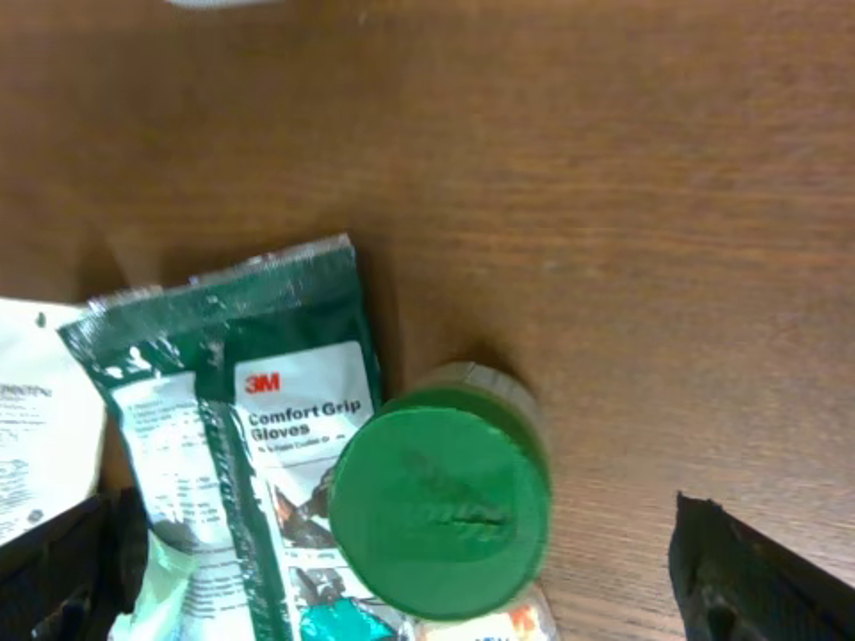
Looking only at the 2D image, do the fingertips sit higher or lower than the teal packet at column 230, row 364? The fingertips are lower in the 2D image.
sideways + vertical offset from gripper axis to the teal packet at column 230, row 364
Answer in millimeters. Shift 75 mm left and 56 mm down.
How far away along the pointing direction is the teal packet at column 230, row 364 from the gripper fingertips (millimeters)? 156 mm ahead.
